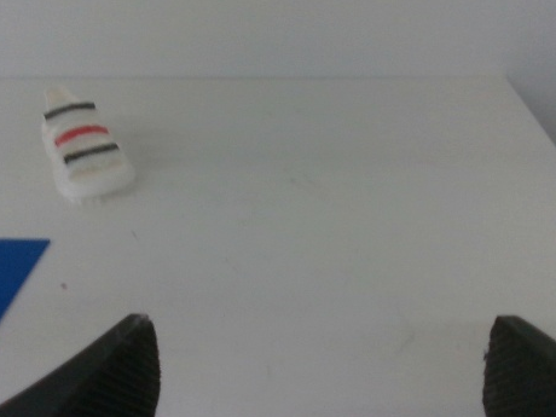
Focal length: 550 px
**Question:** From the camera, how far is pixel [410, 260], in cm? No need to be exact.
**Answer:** approx. 36 centimeters

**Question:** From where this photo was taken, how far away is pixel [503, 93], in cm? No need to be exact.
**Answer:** approx. 59 centimeters

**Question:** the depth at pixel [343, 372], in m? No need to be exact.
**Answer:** approx. 0.29 meters

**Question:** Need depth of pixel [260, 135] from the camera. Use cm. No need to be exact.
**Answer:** approx. 51 centimeters

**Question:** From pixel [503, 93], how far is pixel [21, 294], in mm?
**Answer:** approx. 505 millimeters

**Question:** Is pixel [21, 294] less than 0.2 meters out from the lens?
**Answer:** no

